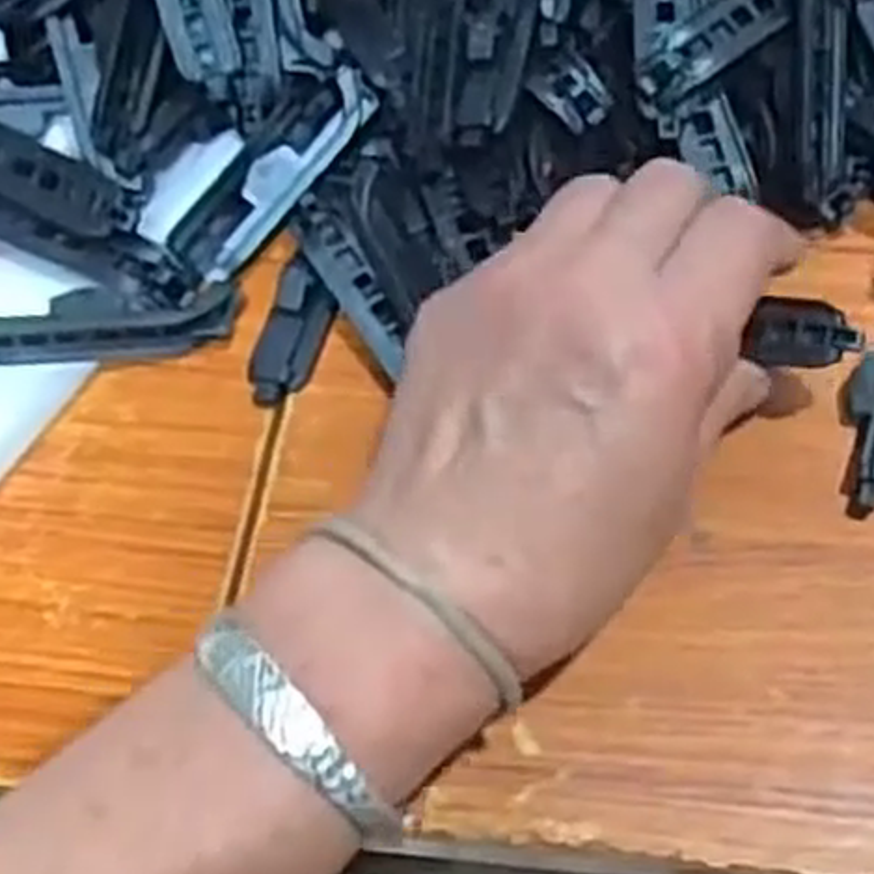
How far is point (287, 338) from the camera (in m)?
0.393
